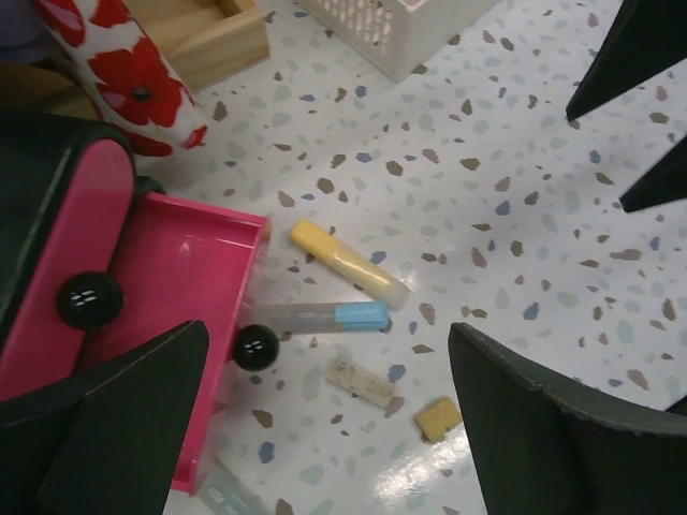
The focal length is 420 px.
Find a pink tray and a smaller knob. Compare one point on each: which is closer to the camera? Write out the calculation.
Pink tray: at (189, 256), depth ≈ 29.5 cm
Smaller knob: at (89, 300), depth ≈ 20.2 cm
Comparison: 20.2 < 29.5
Closer to the camera: smaller knob
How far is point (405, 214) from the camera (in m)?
0.401
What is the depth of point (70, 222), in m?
0.205
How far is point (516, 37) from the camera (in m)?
0.479
